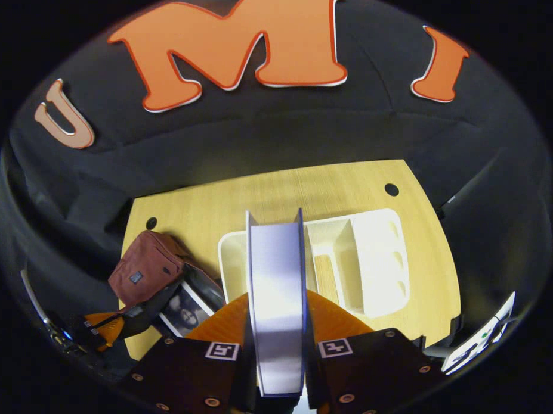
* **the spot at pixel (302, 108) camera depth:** 35.3 centimeters.
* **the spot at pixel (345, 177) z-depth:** 62.0 centimeters.
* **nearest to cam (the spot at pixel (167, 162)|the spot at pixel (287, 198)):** The spot at pixel (167, 162).
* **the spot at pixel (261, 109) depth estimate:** 34.6 centimeters.
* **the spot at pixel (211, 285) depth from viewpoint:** 40.7 centimeters.
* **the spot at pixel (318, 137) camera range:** 46.7 centimeters.
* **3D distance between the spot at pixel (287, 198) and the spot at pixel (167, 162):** 38.1 centimeters.
